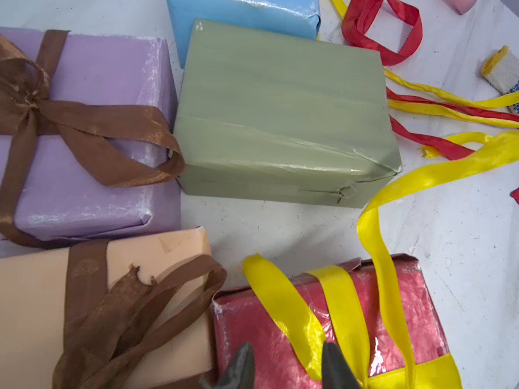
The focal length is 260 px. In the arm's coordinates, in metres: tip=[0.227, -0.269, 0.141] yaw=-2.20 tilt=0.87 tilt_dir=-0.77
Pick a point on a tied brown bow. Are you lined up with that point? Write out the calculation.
Tied brown bow: at (29, 102)
Going straight down, the gripper lands at: (279, 346)
Gap right in the image ≈ -0.149 m
Gap up in the image ≈ 0.124 m
Image right, in the arm's axes = (cos(yaw), sin(yaw)) = (cos(-2.20), sin(-2.20)) = (-0.589, -0.808)
Image up, in the arm's axes = (-sin(yaw), cos(yaw)) = (0.808, -0.589)
Move = gap right × image right + gap up × image up = -0.149 × (-0.589, -0.808) + 0.124 × (0.808, -0.589) = (0.188, 0.047) m
Goal = tip + move = (0.227, -0.269) + (0.188, 0.047) = (0.415, -0.222) m
Distance to move = √(0.188² + 0.047²) = 0.194 m
Lined up (within 0.02 m)? 0.194 ≥ 0.02, so no
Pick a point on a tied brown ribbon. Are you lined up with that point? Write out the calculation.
Tied brown ribbon: at (92, 343)
Going straight down, the gripper lands at: (279, 346)
Gap right in the image ≈ -0.094 m
Gap up in the image ≈ 0.003 m
Image right, in the arm's axes = (cos(yaw), sin(yaw)) = (cos(-2.20), sin(-2.20)) = (-0.589, -0.808)
Image up, in the arm's axes = (-sin(yaw), cos(yaw)) = (0.808, -0.589)
Move = gap right × image right + gap up × image up = -0.094 × (-0.589, -0.808) + 0.003 × (0.808, -0.589) = (0.058, 0.074) m
Goal = tip + move = (0.227, -0.269) + (0.058, 0.074) = (0.285, -0.195) m
Distance to move = √(0.058² + 0.074²) = 0.094 m
Lined up (within 0.02 m)? 0.094 ≥ 0.02, so no
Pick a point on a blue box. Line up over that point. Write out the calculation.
Blue box: at (240, 7)
Going straight down, the gripper lands at: (279, 346)
Gap right in the image ≈ -0.037 m
Gap up in the image ≈ 0.244 m
Image right, in the arm's axes = (cos(yaw), sin(yaw)) = (cos(-2.20), sin(-2.20)) = (-0.589, -0.808)
Image up, in the arm's axes = (-sin(yaw), cos(yaw)) = (0.808, -0.589)
Move = gap right × image right + gap up × image up = -0.037 × (-0.589, -0.808) + 0.244 × (0.808, -0.589) = (0.219, -0.114) m
Goal = tip + move = (0.227, -0.269) + (0.219, -0.114) = (0.446, -0.383) m
Distance to move = √(0.219² + (-0.114)²) = 0.247 m
Already lined up (within 0.02 m)? 0.247 ≥ 0.02, so no
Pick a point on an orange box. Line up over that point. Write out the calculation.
Orange box: at (5, 302)
Going straight down, the gripper lands at: (279, 346)
Gap right in the image ≈ -0.143 m
Gap up in the image ≈ 0.021 m
Image right, in the arm's axes = (cos(yaw), sin(yaw)) = (cos(-2.20), sin(-2.20)) = (-0.589, -0.808)
Image up, in the arm's axes = (-sin(yaw), cos(yaw)) = (0.808, -0.589)
Move = gap right × image right + gap up × image up = -0.143 × (-0.589, -0.808) + 0.021 × (0.808, -0.589) = (0.101, 0.103) m
Goal = tip + move = (0.227, -0.269) + (0.101, 0.103) = (0.328, -0.166) m
Distance to move = √(0.101² + 0.103²) = 0.144 m
Already lined up (within 0.02 m)? 0.144 ≥ 0.02, so no
